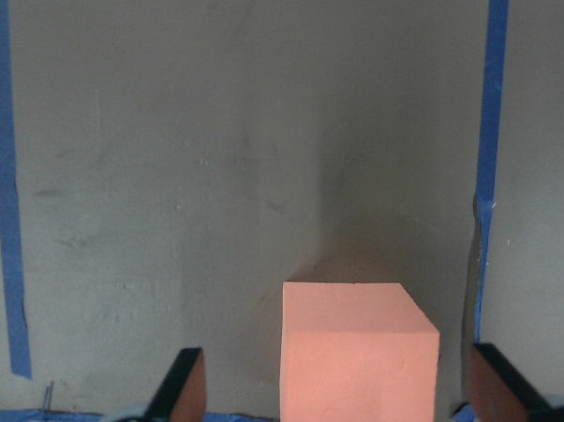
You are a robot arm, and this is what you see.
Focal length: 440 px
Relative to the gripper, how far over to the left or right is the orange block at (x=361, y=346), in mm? Just about 11 mm to the right.
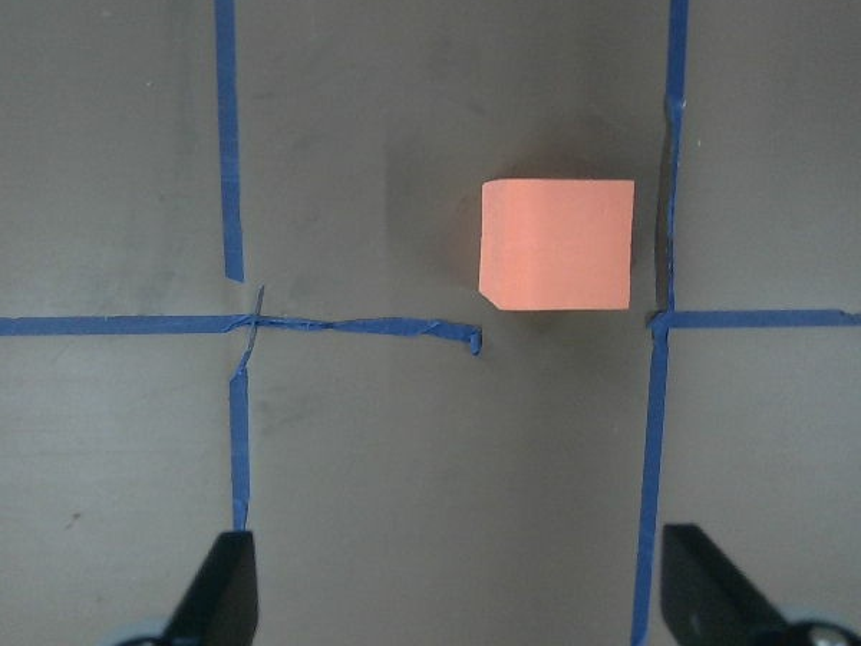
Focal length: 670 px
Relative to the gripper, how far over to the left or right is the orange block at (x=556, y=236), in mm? Just about 56 mm to the right.
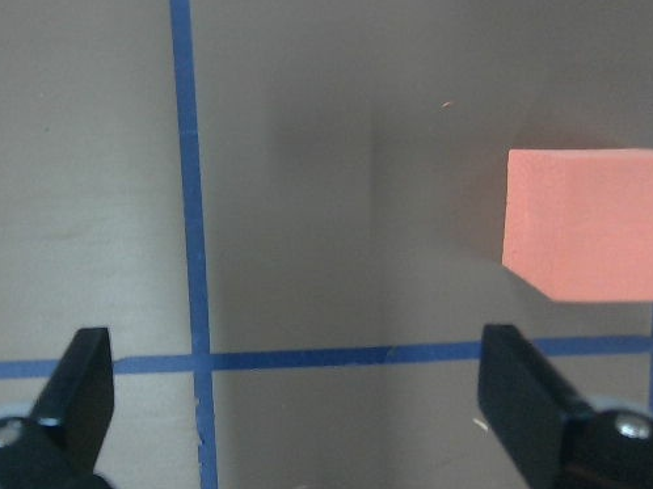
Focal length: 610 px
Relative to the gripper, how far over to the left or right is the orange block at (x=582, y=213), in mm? Just about 124 mm to the right.
